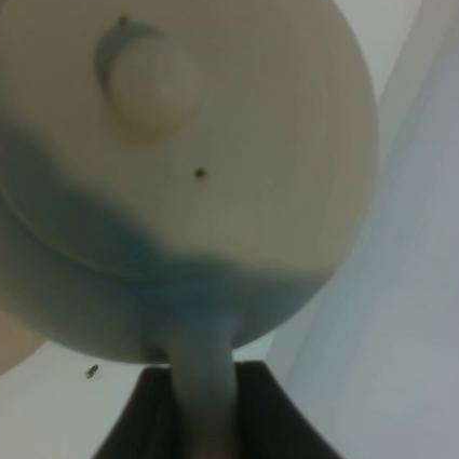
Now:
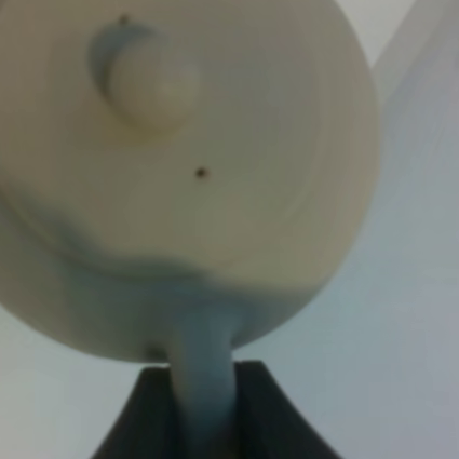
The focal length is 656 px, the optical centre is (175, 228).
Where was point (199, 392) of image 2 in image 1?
moved
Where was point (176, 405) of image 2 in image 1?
on the gripper
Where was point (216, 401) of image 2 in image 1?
moved
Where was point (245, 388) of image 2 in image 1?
on the gripper
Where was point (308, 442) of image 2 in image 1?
on the gripper
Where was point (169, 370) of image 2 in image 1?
on the gripper
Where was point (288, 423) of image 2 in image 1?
on the gripper
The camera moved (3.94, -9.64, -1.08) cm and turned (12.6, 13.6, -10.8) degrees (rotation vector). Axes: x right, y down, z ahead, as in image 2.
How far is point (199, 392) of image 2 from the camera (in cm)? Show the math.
Match in image 1: it moved, so can't triangulate
Estimated depth ≈ 10.1 cm
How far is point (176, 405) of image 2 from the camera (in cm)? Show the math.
Match in image 1: it moves with the camera, so can't triangulate
Estimated depth ≈ 10.2 cm
